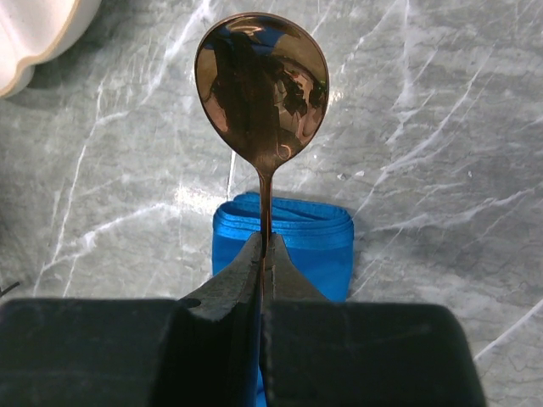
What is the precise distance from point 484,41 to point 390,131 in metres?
0.060

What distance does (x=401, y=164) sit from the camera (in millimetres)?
183

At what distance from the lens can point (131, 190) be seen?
0.242 meters

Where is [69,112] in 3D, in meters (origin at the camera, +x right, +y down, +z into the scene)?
(-0.155, -0.066, 0.245)

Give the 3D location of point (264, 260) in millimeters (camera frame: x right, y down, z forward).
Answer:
(-5, 20, 112)

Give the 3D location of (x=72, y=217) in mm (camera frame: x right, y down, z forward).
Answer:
(-165, 13, 266)

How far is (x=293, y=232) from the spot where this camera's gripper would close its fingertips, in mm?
32

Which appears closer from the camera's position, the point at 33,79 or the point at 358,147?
the point at 358,147

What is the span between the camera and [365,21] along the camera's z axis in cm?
17.4

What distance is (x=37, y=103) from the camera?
253mm

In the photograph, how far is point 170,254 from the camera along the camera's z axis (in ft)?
0.800

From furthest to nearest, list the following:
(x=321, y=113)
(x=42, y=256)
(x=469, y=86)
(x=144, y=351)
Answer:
(x=42, y=256)
(x=469, y=86)
(x=321, y=113)
(x=144, y=351)

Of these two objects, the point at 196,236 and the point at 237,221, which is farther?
the point at 196,236

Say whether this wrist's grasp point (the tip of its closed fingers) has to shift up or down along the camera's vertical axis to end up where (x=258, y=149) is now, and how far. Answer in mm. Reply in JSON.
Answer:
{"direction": "up", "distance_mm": 37}

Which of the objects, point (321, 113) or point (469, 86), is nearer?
point (321, 113)

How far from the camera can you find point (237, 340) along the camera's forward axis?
0.055m

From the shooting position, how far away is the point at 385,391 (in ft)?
0.094

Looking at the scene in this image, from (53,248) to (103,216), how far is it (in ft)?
0.222

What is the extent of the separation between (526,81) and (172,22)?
0.199 m

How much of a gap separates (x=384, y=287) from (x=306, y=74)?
14.2 centimetres

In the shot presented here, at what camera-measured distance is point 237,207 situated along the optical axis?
19.6cm

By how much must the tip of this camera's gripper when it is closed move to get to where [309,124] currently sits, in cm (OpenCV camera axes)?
(1.6, -4.5, -3.4)

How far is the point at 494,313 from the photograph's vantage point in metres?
0.184

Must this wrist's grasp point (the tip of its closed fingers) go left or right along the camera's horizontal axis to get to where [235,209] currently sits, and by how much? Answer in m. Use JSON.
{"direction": "left", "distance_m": 0.019}

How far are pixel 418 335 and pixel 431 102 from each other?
168mm

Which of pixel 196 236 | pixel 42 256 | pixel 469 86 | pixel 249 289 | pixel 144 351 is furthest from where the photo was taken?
pixel 42 256
